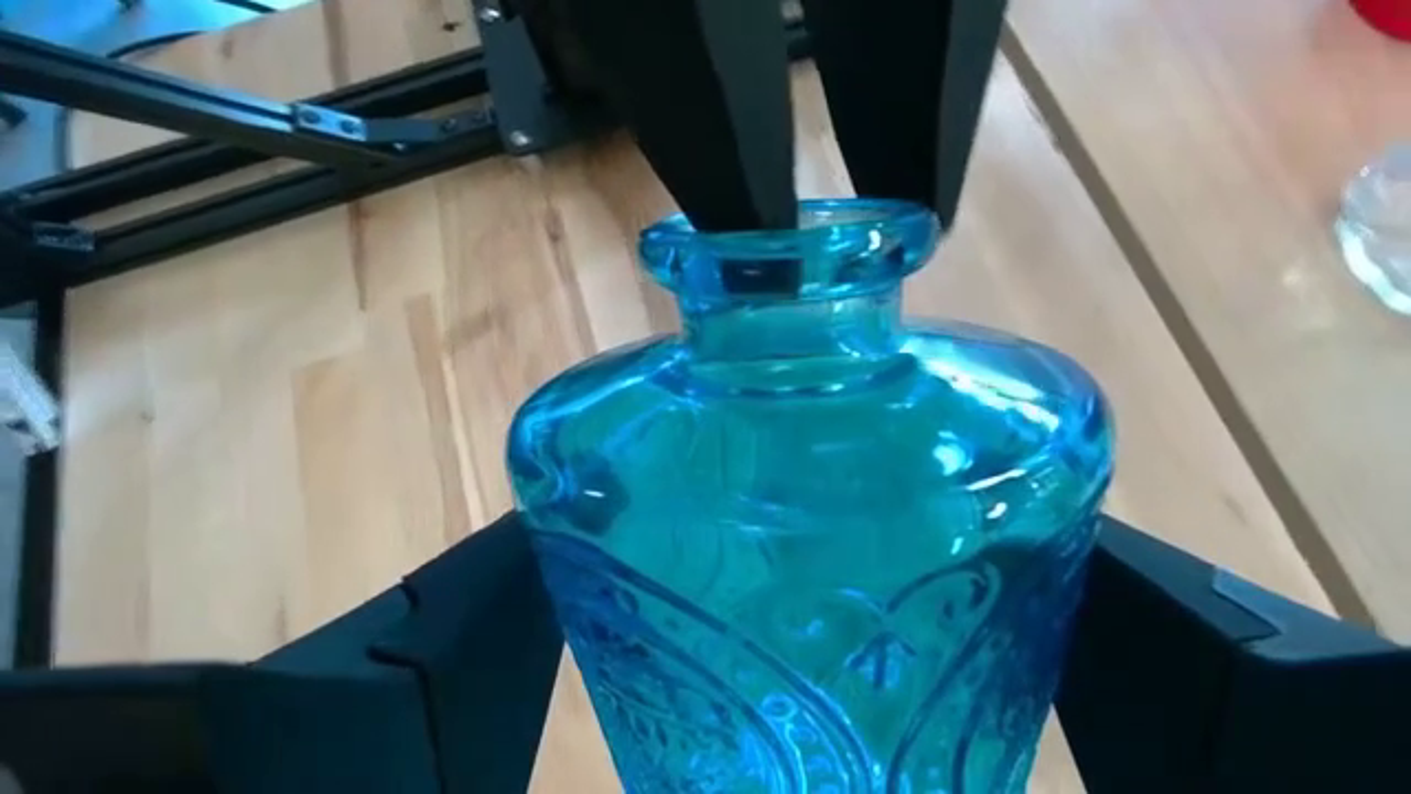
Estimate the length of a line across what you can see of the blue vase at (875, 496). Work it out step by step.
Actual size ≈ 6.1 cm
Edges: (516, 496), (1101, 496)
Size in the image = 1101 - 516 = 585 px
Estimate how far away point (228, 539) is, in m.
0.384
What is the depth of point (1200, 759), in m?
0.067
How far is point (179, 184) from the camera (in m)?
0.459
